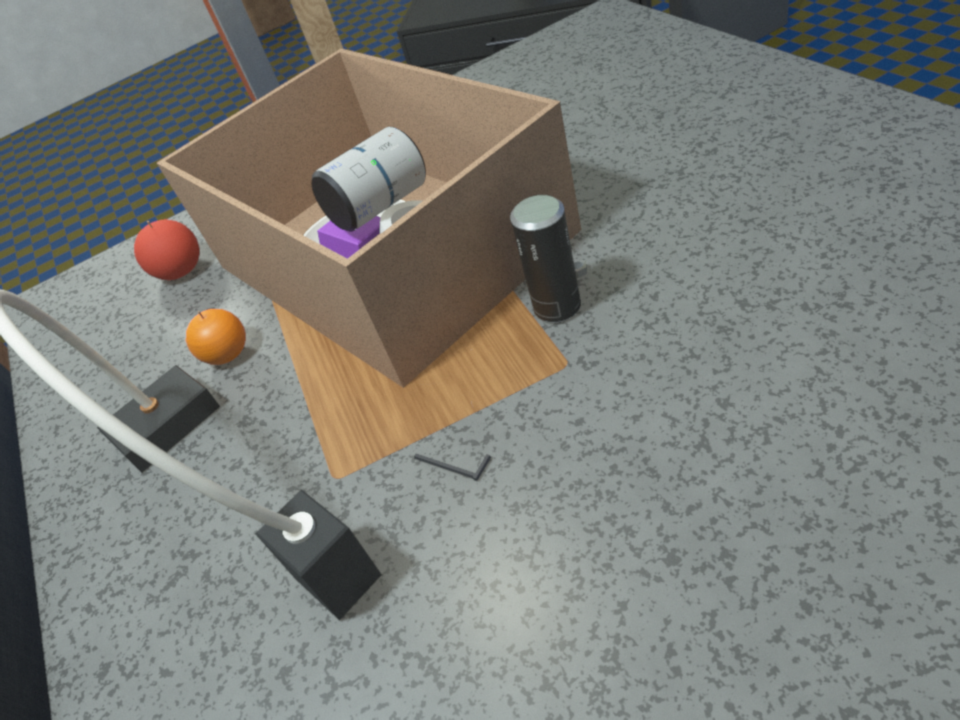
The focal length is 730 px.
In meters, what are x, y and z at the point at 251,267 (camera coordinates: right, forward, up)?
(-0.282, 0.904, 0.114)

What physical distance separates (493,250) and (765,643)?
46.0 cm

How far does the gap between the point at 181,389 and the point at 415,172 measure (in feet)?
1.155

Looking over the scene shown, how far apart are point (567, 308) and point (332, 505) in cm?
31.3

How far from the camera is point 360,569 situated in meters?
0.605

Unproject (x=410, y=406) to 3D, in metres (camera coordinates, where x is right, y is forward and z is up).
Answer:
(-0.072, 0.758, -0.048)

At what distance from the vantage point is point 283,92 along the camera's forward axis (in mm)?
971

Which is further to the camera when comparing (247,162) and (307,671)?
(247,162)

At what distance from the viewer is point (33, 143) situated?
3.240 metres

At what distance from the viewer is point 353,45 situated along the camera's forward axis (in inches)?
123.86

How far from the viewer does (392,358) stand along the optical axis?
74.9cm

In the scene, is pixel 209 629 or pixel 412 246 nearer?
pixel 209 629

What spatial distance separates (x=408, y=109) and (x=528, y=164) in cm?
27.8

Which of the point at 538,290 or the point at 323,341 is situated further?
the point at 323,341

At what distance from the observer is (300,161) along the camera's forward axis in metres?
1.030

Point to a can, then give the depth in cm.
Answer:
[369,179], 77.4 cm

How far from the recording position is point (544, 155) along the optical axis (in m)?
0.788

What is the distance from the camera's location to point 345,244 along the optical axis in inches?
32.84
